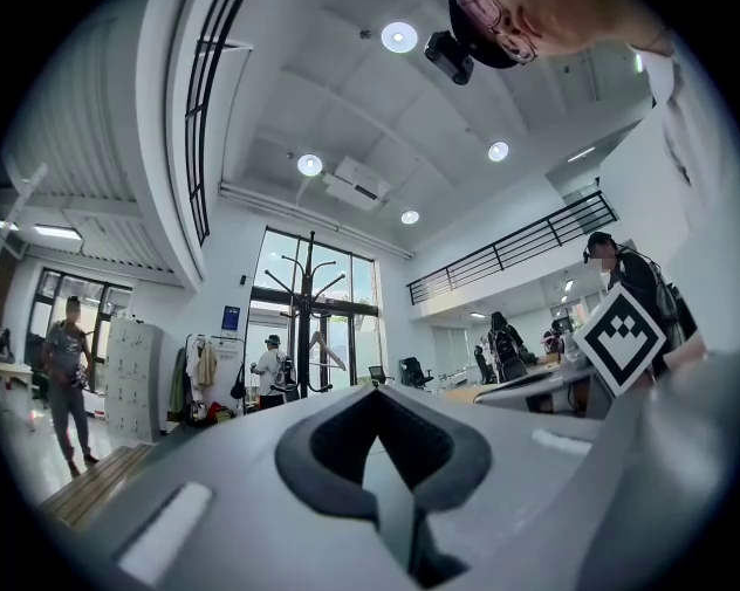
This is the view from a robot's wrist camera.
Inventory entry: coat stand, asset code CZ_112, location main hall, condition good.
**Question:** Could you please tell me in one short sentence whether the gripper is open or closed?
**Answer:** The gripper's fingers appear to meet at their tips, so it looks closed, with a gap between them lower down.

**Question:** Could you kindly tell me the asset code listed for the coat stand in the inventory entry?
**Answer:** The asset code listed for the coat stand is CZ_112.

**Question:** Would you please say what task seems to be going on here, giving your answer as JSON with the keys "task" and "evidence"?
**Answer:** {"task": "unclear", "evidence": "Several people are in a bright indoor workspace, some wearing or carrying equipment, but no object is clearly being manipulated."}

**Question:** i need the depth for the surface at <351, 342>
**Answer:** 15.2 ft

**Question:** If you measured from the camera, how much farther would the surface at <316, 276> be than the surface at <218, 375>?
**Answer:** 7.0 ft

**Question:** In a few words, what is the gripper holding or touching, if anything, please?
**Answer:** Nothing that can be seen.

**Question:** So is the surface at <345, 364> further from the camera than 30 ft, would you say?
**Answer:** no

**Question:** Check whether the distance from the camera to the coat rack @ <303, 336> is below 1 ft.
**Answer:** no

